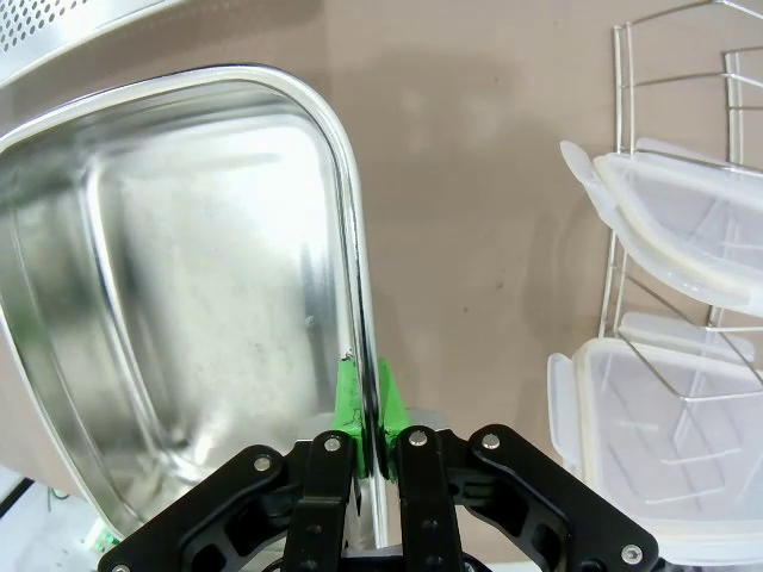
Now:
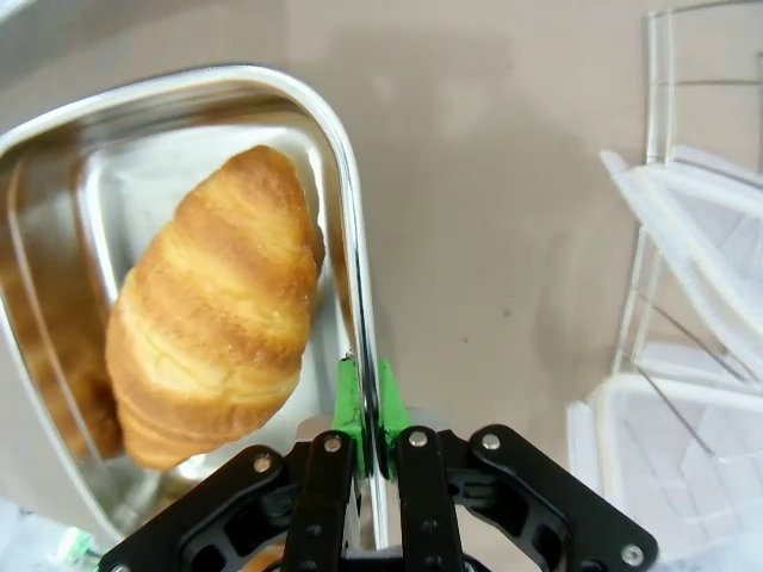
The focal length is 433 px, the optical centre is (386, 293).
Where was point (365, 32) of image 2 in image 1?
[377, 57]
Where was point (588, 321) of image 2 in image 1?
[572, 292]
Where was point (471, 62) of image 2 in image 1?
[462, 78]
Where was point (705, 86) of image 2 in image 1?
[666, 86]
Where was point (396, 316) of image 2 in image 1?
[407, 289]
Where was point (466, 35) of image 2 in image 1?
[458, 56]
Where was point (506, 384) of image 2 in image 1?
[503, 349]
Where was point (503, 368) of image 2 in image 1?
[500, 335]
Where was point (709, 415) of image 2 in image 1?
[697, 383]
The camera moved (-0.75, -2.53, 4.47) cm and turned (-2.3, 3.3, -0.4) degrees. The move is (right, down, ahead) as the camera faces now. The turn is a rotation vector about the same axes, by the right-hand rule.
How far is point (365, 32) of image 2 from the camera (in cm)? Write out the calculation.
Match in image 1: (377, 57)
Lens distortion: too large to triangulate
Estimated depth: about 18.0 cm
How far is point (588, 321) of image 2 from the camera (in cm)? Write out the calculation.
Match in image 1: (572, 292)
Lens distortion: too large to triangulate
Estimated depth: about 21.9 cm
